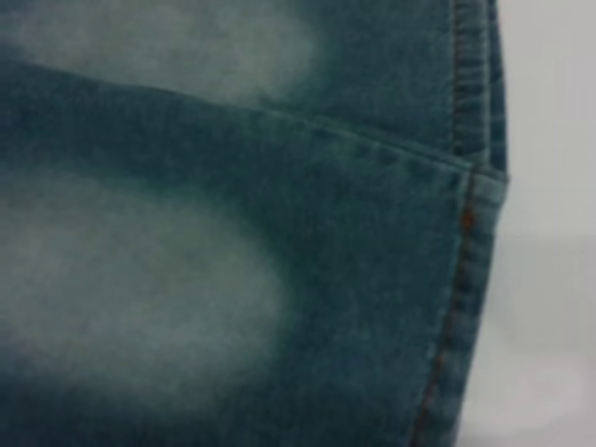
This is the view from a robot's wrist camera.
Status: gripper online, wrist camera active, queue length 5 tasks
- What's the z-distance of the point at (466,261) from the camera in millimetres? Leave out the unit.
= 248
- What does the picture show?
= A blurry close-up shows blue denim with pale faded patches and stitched edges, lying against a whitish background.
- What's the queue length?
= 5 tasks
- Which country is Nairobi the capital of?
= Nairobi is the capital of Kenya.
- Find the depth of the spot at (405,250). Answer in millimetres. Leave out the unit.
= 250
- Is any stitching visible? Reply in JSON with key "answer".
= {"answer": "yes"}
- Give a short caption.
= Faded blue denim on a pale surface
